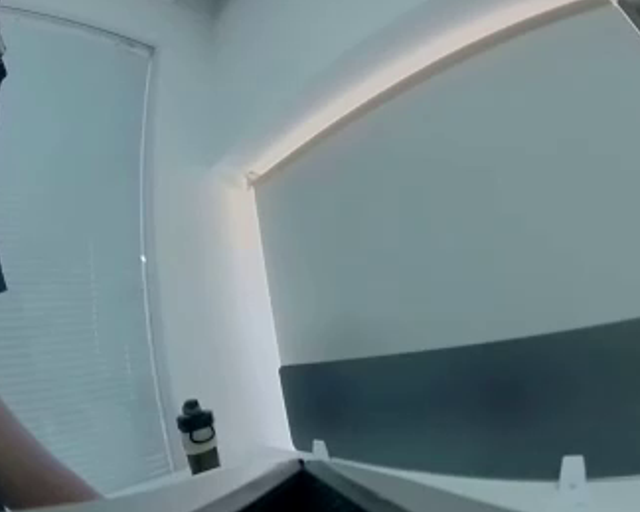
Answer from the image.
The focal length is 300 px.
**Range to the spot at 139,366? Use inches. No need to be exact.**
28

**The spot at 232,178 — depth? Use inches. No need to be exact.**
43

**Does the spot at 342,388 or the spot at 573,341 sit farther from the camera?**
spot at 342,388

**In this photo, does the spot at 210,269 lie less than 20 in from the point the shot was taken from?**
no

